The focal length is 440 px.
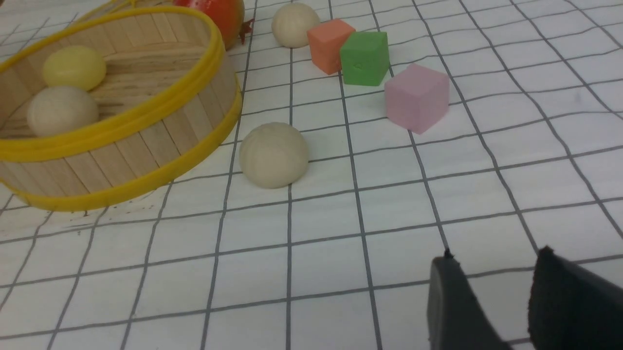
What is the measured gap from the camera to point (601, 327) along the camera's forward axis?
0.081 m

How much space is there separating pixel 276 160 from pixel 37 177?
17.7 centimetres

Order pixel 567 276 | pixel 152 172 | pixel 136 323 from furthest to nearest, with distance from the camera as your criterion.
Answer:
pixel 152 172, pixel 136 323, pixel 567 276

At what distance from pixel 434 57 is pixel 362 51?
82mm

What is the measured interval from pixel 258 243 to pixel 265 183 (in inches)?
2.16

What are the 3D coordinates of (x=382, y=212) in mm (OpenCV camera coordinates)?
(41, 19, 293)

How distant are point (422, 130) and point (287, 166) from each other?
109mm

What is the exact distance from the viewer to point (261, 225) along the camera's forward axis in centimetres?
29.7

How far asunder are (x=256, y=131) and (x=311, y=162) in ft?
0.159

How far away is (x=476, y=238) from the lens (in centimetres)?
26.9

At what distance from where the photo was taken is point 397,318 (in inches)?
9.32

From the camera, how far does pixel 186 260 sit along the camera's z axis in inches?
11.42

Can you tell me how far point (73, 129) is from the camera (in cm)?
35.0

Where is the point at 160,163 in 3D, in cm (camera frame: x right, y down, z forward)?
(-12.3, -1.5, 34.0)

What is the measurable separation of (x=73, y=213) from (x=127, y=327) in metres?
0.138

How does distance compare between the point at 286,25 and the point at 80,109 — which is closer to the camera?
the point at 80,109

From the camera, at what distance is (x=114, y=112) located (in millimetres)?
391

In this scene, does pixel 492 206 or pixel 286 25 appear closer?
pixel 492 206

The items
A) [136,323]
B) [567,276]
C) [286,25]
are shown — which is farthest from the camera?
[286,25]

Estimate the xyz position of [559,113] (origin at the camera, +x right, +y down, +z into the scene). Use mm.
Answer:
(179, -53, 333)

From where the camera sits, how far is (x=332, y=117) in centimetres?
38.1

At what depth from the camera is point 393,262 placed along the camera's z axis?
10.39 inches

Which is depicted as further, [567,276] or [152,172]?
[152,172]
